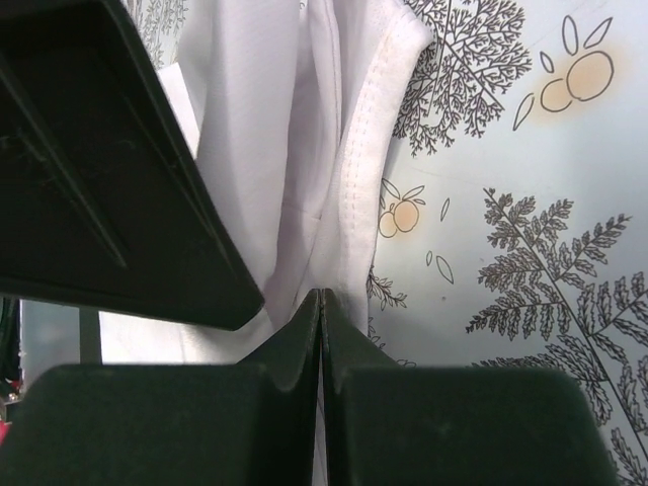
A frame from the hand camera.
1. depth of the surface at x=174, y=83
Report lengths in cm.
Its depth is about 24.5 cm.
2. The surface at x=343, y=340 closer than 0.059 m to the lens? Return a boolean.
False
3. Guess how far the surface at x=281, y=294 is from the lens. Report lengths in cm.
That's 15.5 cm.
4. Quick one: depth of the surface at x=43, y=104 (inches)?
Roughly 3.1 in.
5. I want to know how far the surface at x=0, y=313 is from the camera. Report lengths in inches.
The surface at x=0, y=313 sits about 33.0 in away.
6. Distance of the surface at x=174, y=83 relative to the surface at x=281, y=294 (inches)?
Somewhere around 6.6 in.
